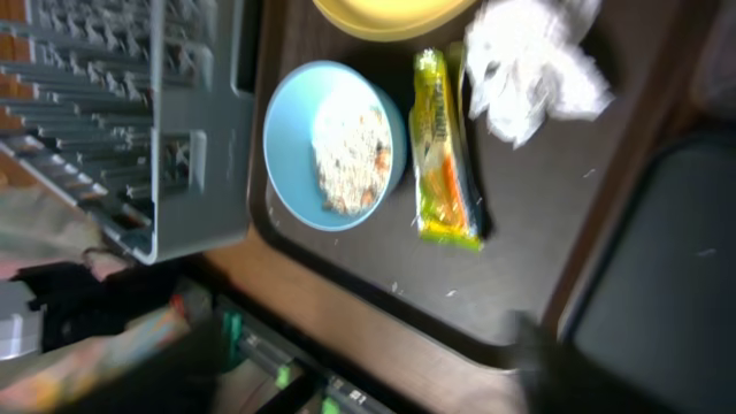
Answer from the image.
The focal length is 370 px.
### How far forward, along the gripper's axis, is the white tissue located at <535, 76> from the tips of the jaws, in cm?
14.2 centimeters along the approach axis.

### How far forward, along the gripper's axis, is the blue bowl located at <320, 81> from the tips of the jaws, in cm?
21.3 centimeters along the approach axis.

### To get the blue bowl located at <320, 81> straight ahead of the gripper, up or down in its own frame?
It's up in the gripper's frame.

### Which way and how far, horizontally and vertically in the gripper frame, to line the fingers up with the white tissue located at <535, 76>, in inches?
Go 3.6 inches right and 2.0 inches up.

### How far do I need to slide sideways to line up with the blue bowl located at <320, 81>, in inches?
1.3 inches left, approximately.

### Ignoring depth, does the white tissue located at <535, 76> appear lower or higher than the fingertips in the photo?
In the photo, the white tissue located at <535, 76> appears higher than the fingertips.

